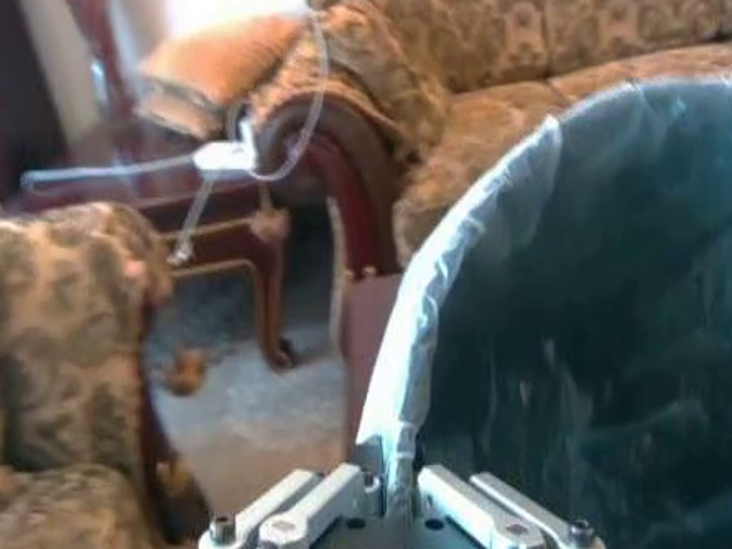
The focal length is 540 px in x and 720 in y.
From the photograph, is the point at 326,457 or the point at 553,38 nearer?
the point at 326,457

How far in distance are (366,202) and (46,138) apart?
151.5 cm

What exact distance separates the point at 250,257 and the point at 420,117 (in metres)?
0.534

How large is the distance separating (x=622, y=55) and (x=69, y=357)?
1.679m

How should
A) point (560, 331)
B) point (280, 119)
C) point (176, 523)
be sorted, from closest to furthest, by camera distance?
point (560, 331) < point (176, 523) < point (280, 119)

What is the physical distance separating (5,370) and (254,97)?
0.810 meters

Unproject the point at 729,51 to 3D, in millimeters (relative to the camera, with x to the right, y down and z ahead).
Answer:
(1096, -504, 1620)

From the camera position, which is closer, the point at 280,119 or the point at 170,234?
the point at 280,119

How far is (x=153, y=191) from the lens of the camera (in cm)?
147.6

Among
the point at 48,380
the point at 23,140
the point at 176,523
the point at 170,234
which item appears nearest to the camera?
the point at 48,380

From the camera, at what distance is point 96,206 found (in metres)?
0.971

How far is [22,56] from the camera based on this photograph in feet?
6.600

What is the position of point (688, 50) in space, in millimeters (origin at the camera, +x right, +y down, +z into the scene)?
(1001, -523, 1667)

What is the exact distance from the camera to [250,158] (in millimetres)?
1361

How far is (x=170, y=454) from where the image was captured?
3.423 feet

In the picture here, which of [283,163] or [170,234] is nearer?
[283,163]

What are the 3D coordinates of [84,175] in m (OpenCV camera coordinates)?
(-0.868, -0.231, 1.635)

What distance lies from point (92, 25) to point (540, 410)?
206.4 centimetres

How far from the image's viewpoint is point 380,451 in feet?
0.626

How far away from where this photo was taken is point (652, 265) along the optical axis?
27.1 centimetres

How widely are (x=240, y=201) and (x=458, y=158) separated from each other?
57.4 centimetres

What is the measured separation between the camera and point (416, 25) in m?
1.717

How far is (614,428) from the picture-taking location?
29.9 cm
